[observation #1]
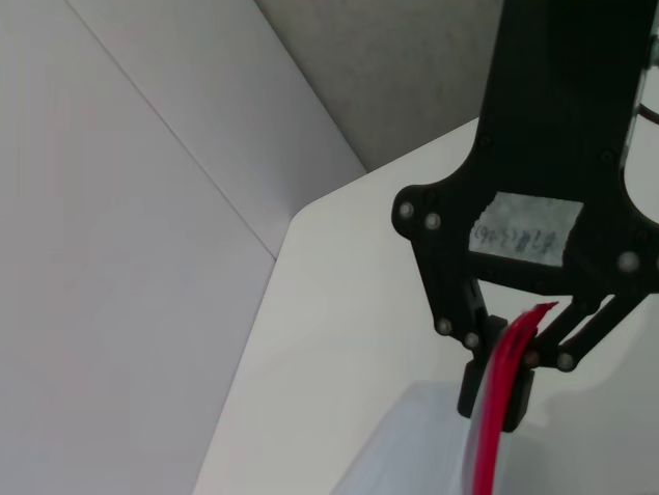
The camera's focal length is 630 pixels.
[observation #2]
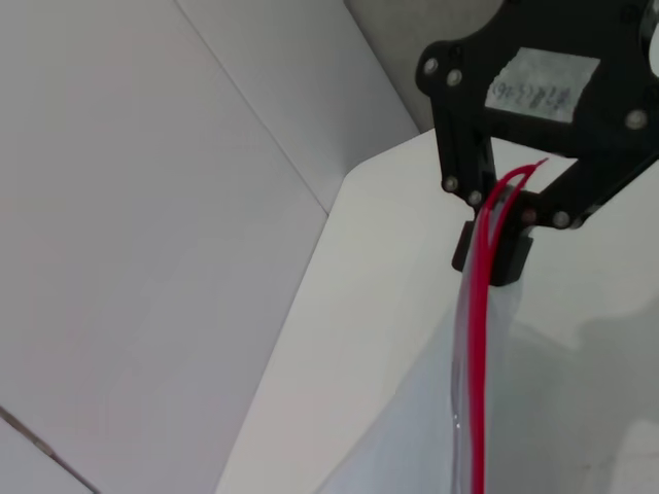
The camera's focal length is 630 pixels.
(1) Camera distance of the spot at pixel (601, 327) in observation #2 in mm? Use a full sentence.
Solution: The spot at pixel (601, 327) in observation #2 sits 299 mm from the camera.
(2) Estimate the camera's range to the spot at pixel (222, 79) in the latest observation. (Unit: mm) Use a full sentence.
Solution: Looking through the camera, the spot at pixel (222, 79) in the latest observation is about 587 mm away.
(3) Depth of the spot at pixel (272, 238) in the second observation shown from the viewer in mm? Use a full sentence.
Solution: Measured from the camera, the spot at pixel (272, 238) in the second observation shown is 589 mm away.
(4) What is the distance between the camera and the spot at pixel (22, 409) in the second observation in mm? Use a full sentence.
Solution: The depth of the spot at pixel (22, 409) in the second observation is 344 mm.
